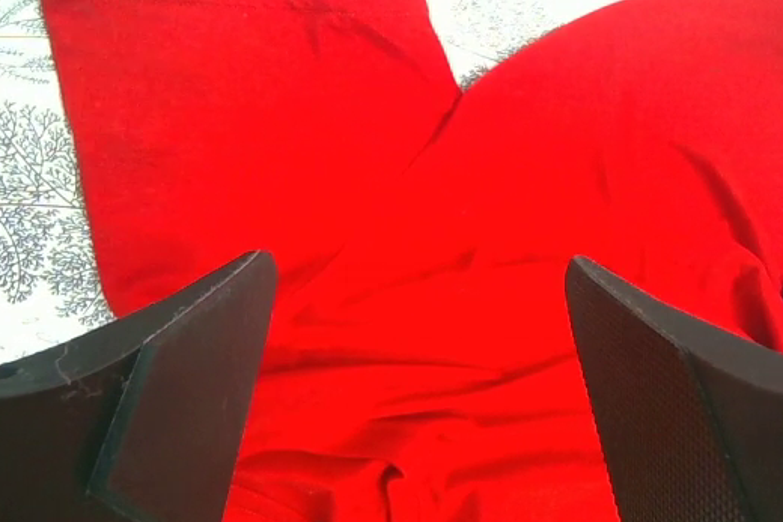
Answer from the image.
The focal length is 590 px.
Before grasping the red cloth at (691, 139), does the gripper need to go left? Yes or no? no
How much further along its pointing direction must the tool tip go to reach the level of the red cloth? 183 millimeters
